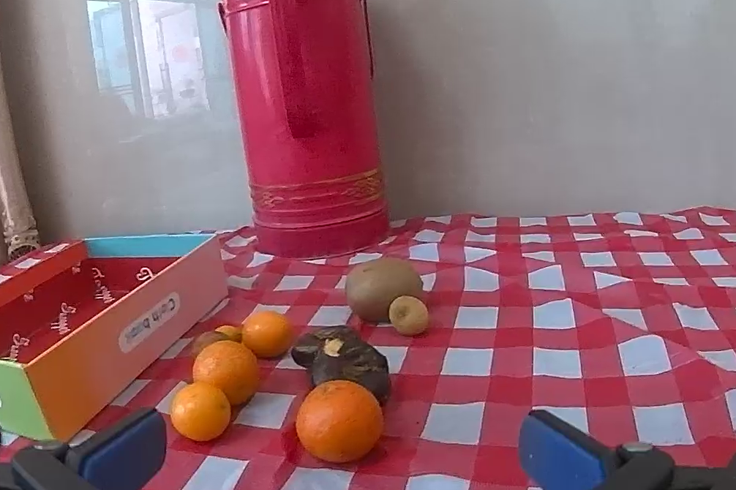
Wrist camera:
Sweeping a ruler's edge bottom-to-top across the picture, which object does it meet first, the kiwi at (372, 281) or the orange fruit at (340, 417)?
The orange fruit.
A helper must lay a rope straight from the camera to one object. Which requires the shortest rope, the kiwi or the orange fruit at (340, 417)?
The orange fruit.
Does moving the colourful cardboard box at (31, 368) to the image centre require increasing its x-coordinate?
Yes.
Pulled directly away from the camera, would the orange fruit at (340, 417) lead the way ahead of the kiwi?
No.
